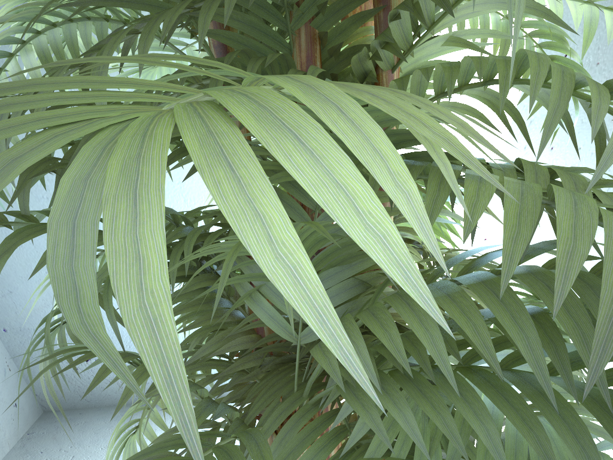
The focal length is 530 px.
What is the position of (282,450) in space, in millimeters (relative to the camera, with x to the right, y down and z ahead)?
(-18, 169, 407)

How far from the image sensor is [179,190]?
1.65 meters

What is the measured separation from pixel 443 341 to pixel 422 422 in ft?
0.43

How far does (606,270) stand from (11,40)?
0.60 meters

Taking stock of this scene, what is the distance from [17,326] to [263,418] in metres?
1.87

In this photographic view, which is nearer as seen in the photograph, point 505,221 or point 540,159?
point 505,221

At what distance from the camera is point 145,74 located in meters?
0.81

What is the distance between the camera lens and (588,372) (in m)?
0.20

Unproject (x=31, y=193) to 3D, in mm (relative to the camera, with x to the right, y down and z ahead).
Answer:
(-826, -111, 1594)

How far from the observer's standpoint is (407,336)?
1.13ft

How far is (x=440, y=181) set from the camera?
0.98 ft

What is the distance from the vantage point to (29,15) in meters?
0.54

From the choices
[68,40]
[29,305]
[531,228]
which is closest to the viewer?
[531,228]

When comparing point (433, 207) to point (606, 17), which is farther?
point (606, 17)

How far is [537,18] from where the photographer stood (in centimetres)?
66

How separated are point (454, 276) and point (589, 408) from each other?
0.40 meters

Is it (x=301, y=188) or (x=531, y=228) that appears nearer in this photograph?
(x=531, y=228)

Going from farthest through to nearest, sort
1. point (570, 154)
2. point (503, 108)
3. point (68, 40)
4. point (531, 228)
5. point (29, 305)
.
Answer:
point (29, 305) → point (570, 154) → point (68, 40) → point (503, 108) → point (531, 228)

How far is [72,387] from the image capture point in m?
2.29

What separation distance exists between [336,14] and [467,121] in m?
1.57

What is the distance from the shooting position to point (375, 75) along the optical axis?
49cm

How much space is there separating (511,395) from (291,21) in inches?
14.5

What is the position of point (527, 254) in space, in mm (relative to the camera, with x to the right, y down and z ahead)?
(135, 15, 324)
